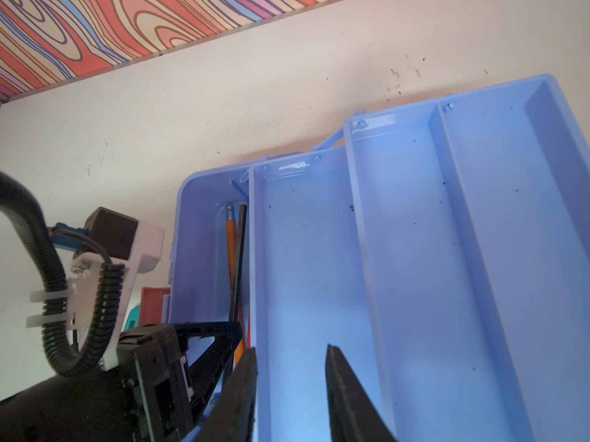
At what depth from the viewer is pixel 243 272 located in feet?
0.971

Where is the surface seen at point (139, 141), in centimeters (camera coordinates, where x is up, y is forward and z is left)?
(12.5, 40.4, 25.9)

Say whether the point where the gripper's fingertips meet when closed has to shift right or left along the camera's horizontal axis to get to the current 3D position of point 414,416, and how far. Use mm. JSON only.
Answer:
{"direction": "right", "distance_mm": 69}

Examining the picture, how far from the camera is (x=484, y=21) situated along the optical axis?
0.325 meters

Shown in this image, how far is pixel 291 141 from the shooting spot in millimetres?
338

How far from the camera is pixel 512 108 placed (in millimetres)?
173

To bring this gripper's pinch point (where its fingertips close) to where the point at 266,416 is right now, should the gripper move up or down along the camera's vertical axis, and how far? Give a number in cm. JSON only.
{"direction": "down", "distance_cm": 7.4}

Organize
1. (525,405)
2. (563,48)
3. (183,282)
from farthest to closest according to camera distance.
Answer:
(563,48) → (183,282) → (525,405)

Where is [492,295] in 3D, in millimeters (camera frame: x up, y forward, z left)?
(-36, 132, -103)

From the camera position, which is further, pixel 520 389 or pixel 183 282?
pixel 183 282

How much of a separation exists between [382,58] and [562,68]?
19.4cm

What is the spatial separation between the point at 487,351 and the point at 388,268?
6.4cm

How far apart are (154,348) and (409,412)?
146 mm

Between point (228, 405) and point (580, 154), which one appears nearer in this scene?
point (228, 405)

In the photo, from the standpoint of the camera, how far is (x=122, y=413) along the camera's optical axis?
13.5 centimetres

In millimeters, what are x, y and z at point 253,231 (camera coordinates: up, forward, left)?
(-8, 201, 34)

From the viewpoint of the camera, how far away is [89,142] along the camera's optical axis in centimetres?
43.3

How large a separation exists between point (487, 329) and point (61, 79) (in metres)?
0.817

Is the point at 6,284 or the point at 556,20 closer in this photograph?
the point at 556,20

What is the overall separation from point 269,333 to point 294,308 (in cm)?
2.7

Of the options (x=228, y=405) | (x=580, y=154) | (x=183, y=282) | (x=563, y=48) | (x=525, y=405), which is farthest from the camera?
(x=563, y=48)

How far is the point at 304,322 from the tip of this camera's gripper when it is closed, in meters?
0.100

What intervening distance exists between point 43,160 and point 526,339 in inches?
27.28

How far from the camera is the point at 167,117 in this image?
406 mm

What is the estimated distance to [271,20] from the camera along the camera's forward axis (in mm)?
429

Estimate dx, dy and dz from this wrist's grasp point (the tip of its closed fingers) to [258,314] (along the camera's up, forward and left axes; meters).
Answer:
(-0.015, 0.090, 0.023)

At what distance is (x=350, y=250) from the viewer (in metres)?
0.202
